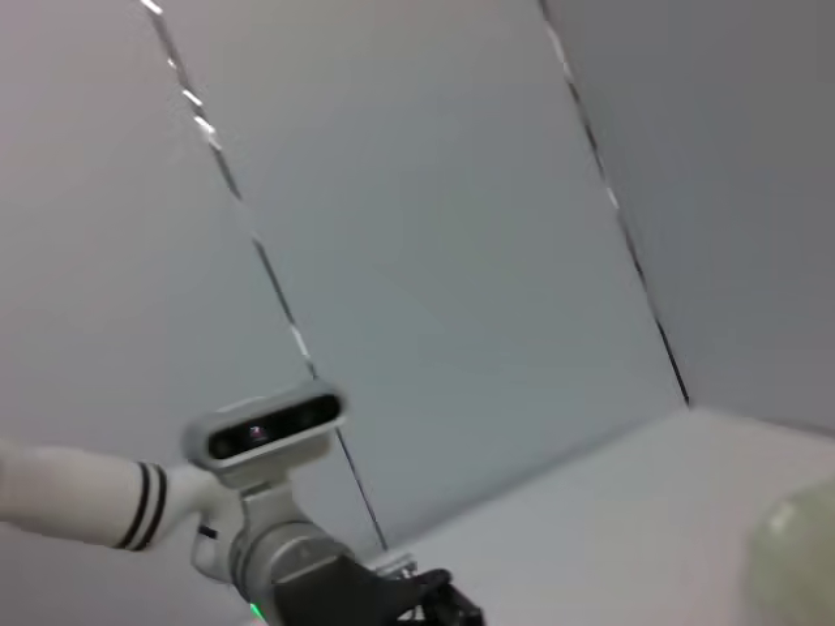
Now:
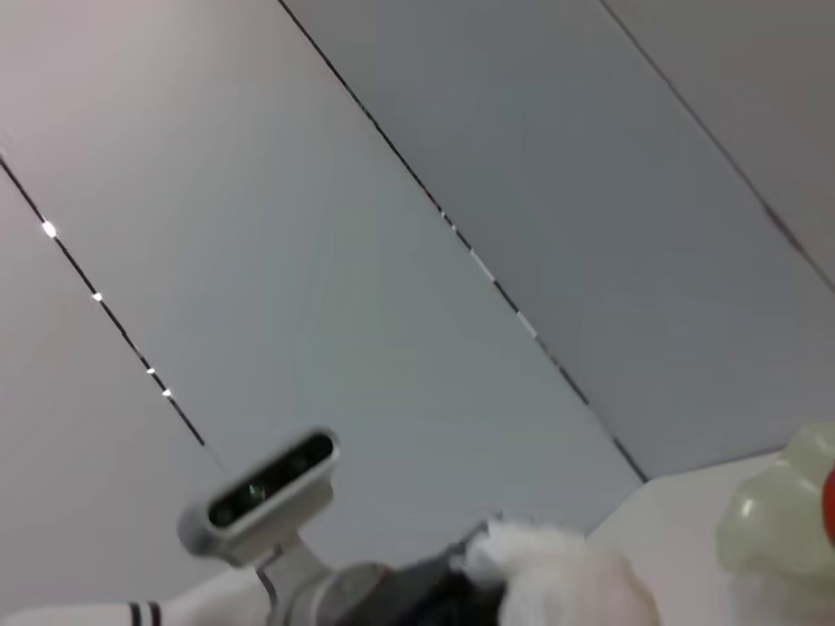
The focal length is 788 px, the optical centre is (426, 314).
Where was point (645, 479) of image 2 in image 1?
[686, 398]
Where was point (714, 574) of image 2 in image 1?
[721, 550]
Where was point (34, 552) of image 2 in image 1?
[84, 315]
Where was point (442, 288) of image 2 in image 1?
[543, 155]
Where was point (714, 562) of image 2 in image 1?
[725, 536]
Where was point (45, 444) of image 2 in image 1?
[110, 214]
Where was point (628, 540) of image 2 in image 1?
[647, 465]
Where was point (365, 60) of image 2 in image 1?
out of view
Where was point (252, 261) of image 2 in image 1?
[352, 74]
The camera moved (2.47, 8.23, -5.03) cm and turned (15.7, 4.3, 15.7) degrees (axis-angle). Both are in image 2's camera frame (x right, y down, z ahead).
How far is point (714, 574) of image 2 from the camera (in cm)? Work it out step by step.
Match in image 1: (721, 550)
Lens distortion: small
With the camera's turn undone = (721, 550) rotated by (-15.7, -4.3, -15.7) degrees = (772, 705)
Parallax in y = 705 − 574 = 131 px
Pixels from centre = 705 − 314 = 391 px
Depth = (focal length × move down − pixels from centre × move ahead) ÷ parallax = (788 × 8.23 − 391 × (-5.03)) ÷ 131 = (6485.24 − (-1966.73)) ÷ 131 = 8451.97 ÷ 131 = 64.5 cm
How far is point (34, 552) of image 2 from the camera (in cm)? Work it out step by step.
Match in image 1: (84, 315)
Lens distortion: small
With the camera's turn undone = (84, 315) rotated by (-15.7, -4.3, -15.7) degrees = (35, 651)
Parallax in y = 651 − 552 = 99 px
Pixels from centre = 651 − 314 = 337 px
Depth = (focal length × move down − pixels from centre × move ahead) ÷ parallax = (788 × 8.23 − 337 × (-5.03)) ÷ 99 = (6485.24 − (-1695.11)) ÷ 99 = 8180.35 ÷ 99 = 82.6 cm
